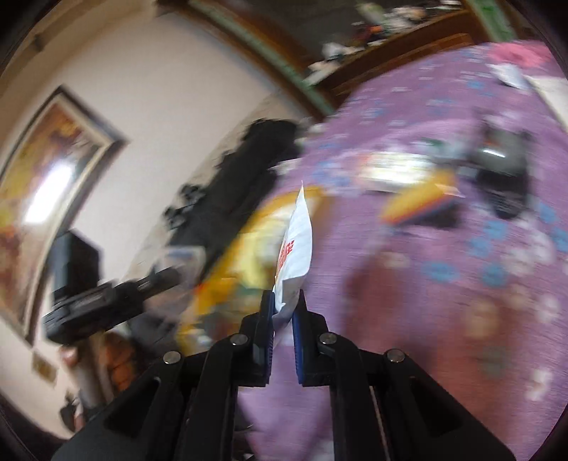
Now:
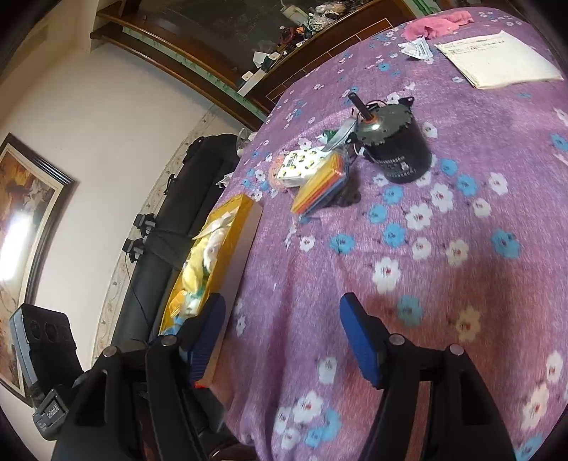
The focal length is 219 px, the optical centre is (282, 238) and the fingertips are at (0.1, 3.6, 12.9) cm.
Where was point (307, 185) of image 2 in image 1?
[409, 195]
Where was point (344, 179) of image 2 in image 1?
[454, 200]
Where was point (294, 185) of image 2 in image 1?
[382, 189]
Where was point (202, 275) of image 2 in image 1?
[260, 267]
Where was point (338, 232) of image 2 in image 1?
[434, 257]
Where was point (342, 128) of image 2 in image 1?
[447, 141]
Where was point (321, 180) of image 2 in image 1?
[427, 194]
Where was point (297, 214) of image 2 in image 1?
[389, 224]
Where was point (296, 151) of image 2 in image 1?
[383, 152]
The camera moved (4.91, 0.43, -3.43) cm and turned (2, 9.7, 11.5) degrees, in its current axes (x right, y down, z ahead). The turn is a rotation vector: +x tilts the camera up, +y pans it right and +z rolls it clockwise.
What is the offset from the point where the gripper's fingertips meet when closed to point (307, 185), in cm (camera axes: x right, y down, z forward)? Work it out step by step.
In image 1: (409, 195)
Lens distortion: too large to triangulate
Depth by eye ≈ 23.2 cm
Right of the camera ≈ 2.6 cm
Down from the camera ≈ -5.8 cm
From the fingertips = (right, down, depth) - fingertips = (2.6, -5.8, 23.2) - (0.1, 3.6, 12.9) = (2.5, -9.4, 10.3) cm
Is that point where the fingertips would close? no
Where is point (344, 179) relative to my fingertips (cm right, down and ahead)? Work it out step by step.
In image 1: (454, 200)
Lens distortion: too large to triangulate
Depth by eye ≈ 19.4 cm
Right of the camera ≈ 5.8 cm
Down from the camera ≈ -5.5 cm
From the fingertips = (right, down, depth) - fingertips = (5.8, -5.5, 19.4) - (0.1, 3.6, 12.9) = (5.7, -9.1, 6.5) cm
Is that point where the fingertips would close? no
